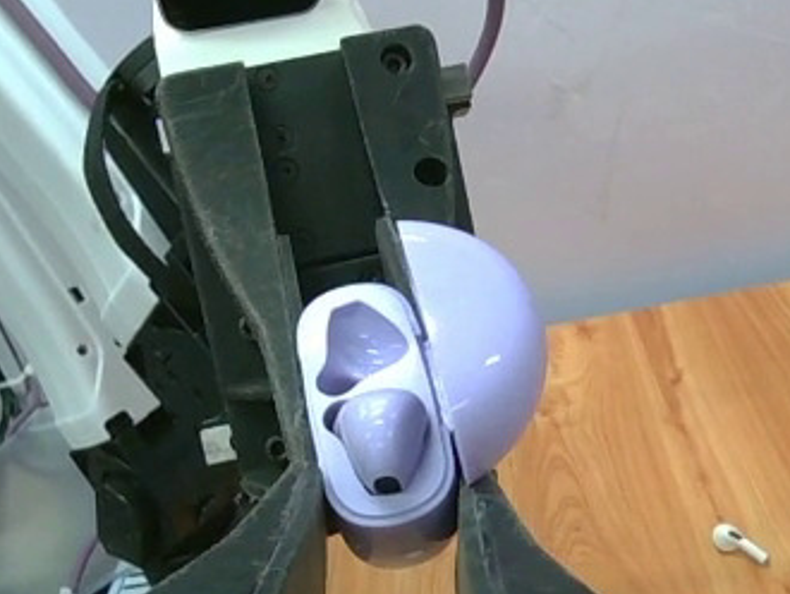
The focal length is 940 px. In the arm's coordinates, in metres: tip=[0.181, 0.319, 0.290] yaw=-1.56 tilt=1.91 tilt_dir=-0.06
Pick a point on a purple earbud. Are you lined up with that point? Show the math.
Purple earbud: pixel (386, 441)
Where the gripper would land if lowered vertically: (393, 490)
Offset right in the picture: about 0.002 m
Offset up in the picture: about -0.008 m, ignoring height (the point only appears above the landing spot because of the viewpoint)
Picture right, in the arm's axes = (cos(yaw), sin(yaw)) = (cos(-1.56), sin(-1.56)) = (0.011, -1.000)
Picture up, in the arm's axes = (-sin(yaw), cos(yaw)) = (1.000, 0.011)
Move = offset right * picture right + offset up * picture up = 0.002 * (0.011, -1.000) + (-0.008) * (1.000, 0.011) = (-0.008, -0.002) m
New position = tip + move = (0.181, 0.319) + (-0.008, -0.002) = (0.173, 0.317) m
Length of the move = sqrt((-0.008)^2 + (-0.002)^2) = 0.008 m
Lined up (within 0.02 m)? 0.008 < 0.02, so yes
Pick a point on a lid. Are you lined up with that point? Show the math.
Lid: pixel (477, 362)
Where the gripper would land if lowered vertically: (393, 490)
Offset right in the picture: about 0.017 m
Offset up in the picture: about -0.003 m
Picture right, in the arm's axes = (cos(yaw), sin(yaw)) = (cos(-1.56), sin(-1.56)) = (0.011, -1.000)
Picture up, in the arm's axes = (-sin(yaw), cos(yaw)) = (1.000, 0.011)
Move = offset right * picture right + offset up * picture up = 0.017 * (0.011, -1.000) + (-0.003) * (1.000, 0.011) = (-0.003, -0.017) m
New position = tip + move = (0.181, 0.319) + (-0.003, -0.017) = (0.178, 0.302) m
Length of the move = sqrt((-0.003)^2 + (-0.017)^2) = 0.017 m
Lined up (within 0.02 m)? 0.017 < 0.02, so yes
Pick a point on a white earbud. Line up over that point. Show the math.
White earbud: pixel (743, 544)
Where the gripper would land if lowered vertically: (393, 490)
Offset right in the picture: about 0.127 m
Offset up in the picture: about 0.267 m, ignoring height (the point only appears below the landing spot because of the viewpoint)
Picture right, in the arm's axes = (cos(yaw), sin(yaw)) = (cos(-1.56), sin(-1.56)) = (0.011, -1.000)
Picture up, in the arm's axes = (-sin(yaw), cos(yaw)) = (1.000, 0.011)
Move = offset right * picture right + offset up * picture up = 0.127 * (0.011, -1.000) + 0.267 * (1.000, 0.011) = (0.268, -0.124) m
New position = tip + move = (0.181, 0.319) + (0.268, -0.124) = (0.449, 0.195) m
Length of the move = sqrt(0.268^2 + (-0.124)^2) = 0.295 m
Already lined up (within 0.02 m)? 0.295 >= 0.02, so no
